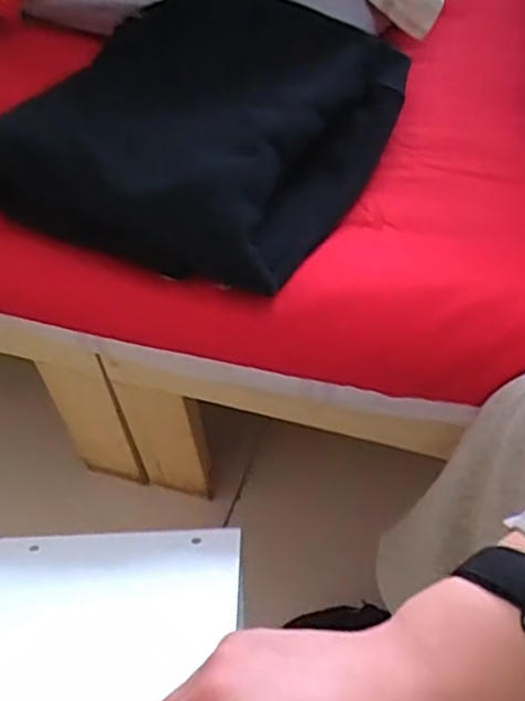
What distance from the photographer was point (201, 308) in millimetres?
569

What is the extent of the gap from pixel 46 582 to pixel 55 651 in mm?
63

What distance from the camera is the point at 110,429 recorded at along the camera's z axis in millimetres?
923

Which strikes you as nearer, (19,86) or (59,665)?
(59,665)

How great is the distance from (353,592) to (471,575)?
0.748m

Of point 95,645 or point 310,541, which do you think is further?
point 310,541

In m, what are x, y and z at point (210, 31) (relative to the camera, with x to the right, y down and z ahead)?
(-0.052, -0.321, 0.728)

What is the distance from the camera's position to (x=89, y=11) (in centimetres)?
84.5

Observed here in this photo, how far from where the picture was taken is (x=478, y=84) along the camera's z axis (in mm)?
735

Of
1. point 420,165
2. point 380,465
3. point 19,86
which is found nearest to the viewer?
point 420,165

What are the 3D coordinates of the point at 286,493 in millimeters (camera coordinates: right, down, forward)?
(34, 199, 985)

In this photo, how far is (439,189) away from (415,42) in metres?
0.223

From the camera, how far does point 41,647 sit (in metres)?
0.484

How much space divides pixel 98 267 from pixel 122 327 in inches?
2.17

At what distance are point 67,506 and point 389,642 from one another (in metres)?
0.981

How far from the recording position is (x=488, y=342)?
0.517 meters

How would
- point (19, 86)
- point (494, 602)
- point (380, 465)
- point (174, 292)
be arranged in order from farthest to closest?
point (380, 465) > point (19, 86) > point (174, 292) > point (494, 602)

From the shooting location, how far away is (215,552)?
1.782 feet

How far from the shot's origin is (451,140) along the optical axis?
26.78 inches

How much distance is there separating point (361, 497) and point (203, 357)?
0.459 meters

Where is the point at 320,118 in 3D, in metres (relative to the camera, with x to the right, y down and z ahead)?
(0.052, -0.207, 0.642)

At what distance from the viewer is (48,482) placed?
1165mm
